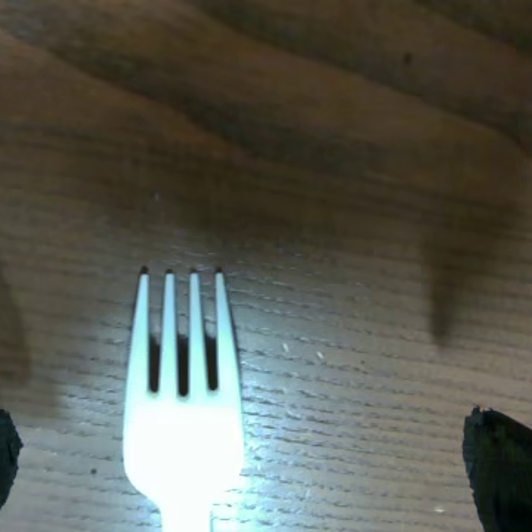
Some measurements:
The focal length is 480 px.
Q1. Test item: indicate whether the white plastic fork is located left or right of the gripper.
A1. Left.

